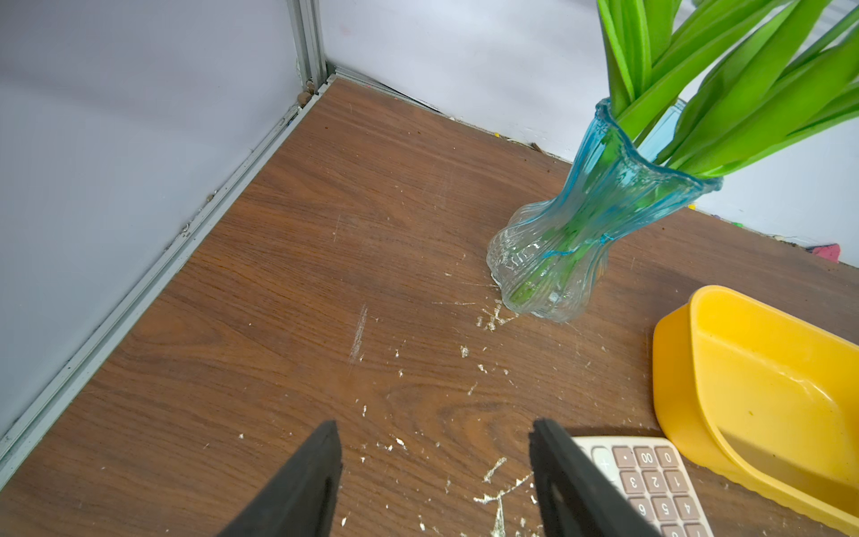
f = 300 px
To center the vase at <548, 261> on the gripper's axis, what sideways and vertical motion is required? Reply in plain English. Go 10.0 centimetres right and 2.6 centimetres down.
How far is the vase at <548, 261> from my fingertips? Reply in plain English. approx 19.9 centimetres
